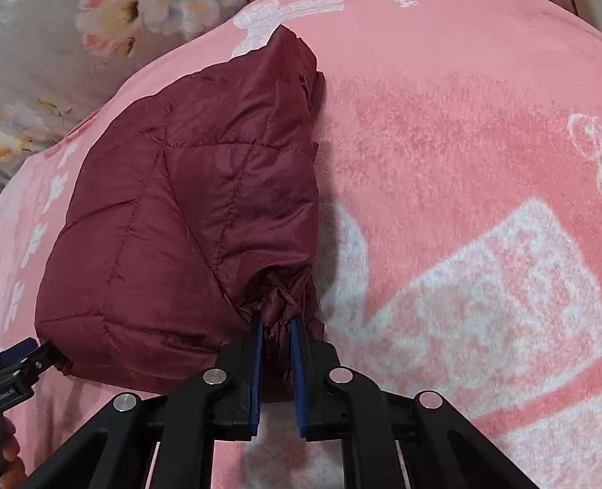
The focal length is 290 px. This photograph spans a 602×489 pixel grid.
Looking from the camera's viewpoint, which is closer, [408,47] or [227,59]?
[408,47]

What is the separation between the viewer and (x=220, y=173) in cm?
13.6

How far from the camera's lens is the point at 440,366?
0.350 ft

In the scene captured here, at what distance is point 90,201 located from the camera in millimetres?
159

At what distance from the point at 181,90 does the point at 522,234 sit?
0.769 feet

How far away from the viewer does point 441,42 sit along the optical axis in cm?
22.7

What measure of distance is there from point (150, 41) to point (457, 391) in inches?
30.96

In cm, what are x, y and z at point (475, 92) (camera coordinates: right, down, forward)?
(13.7, -11.6, 17.3)

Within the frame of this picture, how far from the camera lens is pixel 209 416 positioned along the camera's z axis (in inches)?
2.49

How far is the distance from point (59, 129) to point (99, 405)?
2.724 feet

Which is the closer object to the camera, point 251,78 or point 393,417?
point 393,417

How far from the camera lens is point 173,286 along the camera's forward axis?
124mm

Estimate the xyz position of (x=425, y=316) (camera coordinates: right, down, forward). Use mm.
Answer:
(57, 32, 120)

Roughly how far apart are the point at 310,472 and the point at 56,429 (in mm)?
253

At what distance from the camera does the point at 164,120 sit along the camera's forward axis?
0.166 meters

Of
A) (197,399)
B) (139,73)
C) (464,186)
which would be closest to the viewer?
(197,399)

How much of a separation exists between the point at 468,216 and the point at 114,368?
22.1 centimetres

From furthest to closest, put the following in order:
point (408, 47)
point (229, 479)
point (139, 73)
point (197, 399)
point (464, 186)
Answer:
1. point (139, 73)
2. point (408, 47)
3. point (464, 186)
4. point (229, 479)
5. point (197, 399)

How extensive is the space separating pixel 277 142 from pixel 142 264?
9.2 centimetres

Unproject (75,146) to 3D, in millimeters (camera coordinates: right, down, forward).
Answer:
(-582, -261, 562)

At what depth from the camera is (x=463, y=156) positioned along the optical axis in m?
0.150

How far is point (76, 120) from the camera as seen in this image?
59.1 cm

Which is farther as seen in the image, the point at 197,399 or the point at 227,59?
the point at 227,59
